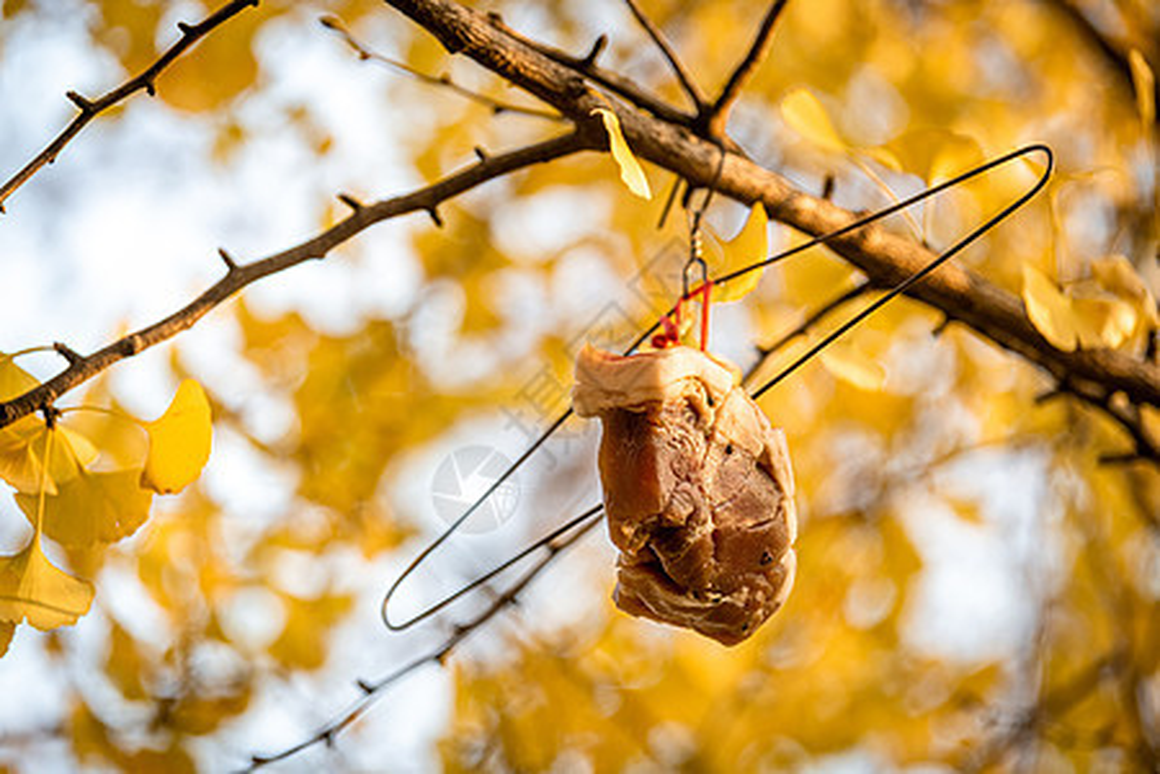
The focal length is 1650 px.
less depth (the yellow ginkgo leaf at (91, 506) vs the bare branch at (431, 78)): The yellow ginkgo leaf
the spot at (725, 419)-to-spot at (125, 6) depth gap: 31.9 centimeters
the cured meat at (692, 491) depth from viewpoint: 71.9 centimeters
the hanging loop of wire at (759, 393) camera range: 80.1 centimeters
the spot at (653, 517) observed depth: 71.0 centimeters
the spot at (888, 267) depth estimate: 89.9 centimeters
